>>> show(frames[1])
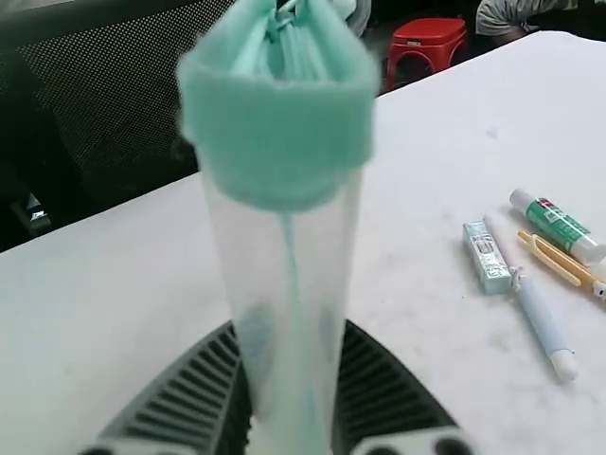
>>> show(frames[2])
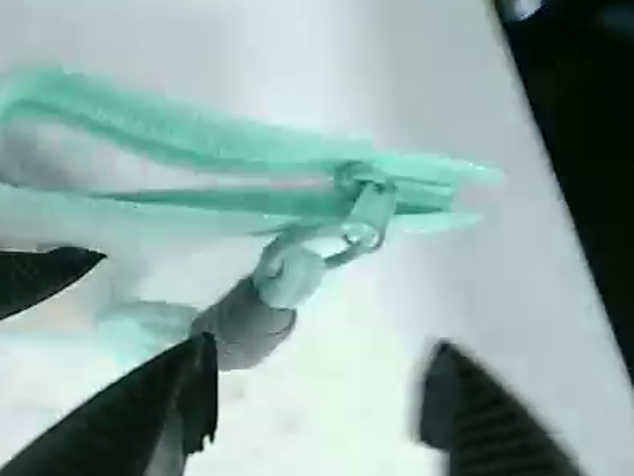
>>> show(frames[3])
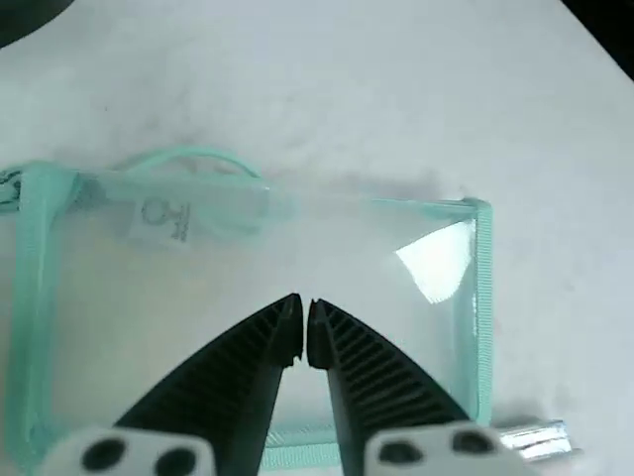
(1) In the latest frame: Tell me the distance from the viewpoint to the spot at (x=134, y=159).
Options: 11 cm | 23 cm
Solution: 23 cm
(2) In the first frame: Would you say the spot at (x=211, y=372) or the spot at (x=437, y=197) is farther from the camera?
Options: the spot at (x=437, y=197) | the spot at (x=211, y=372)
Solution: the spot at (x=437, y=197)
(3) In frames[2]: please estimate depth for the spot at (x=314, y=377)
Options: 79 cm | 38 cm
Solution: 38 cm
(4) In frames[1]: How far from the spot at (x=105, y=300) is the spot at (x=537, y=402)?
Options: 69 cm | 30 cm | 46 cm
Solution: 30 cm
